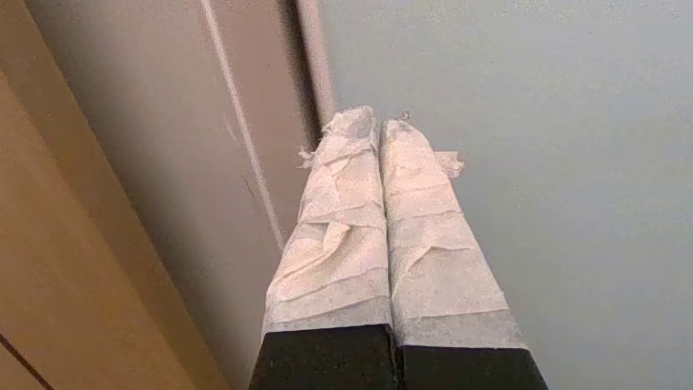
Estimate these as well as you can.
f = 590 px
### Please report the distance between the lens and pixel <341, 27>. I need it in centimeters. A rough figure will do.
It's 42 cm away.

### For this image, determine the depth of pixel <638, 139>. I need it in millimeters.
Roughly 460 mm.

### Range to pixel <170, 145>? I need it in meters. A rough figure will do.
Looks like 0.49 m.

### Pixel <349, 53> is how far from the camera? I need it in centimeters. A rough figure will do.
About 44 cm.

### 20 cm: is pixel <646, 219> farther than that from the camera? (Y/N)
Y.

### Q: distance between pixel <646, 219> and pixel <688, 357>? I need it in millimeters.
approx 247 mm

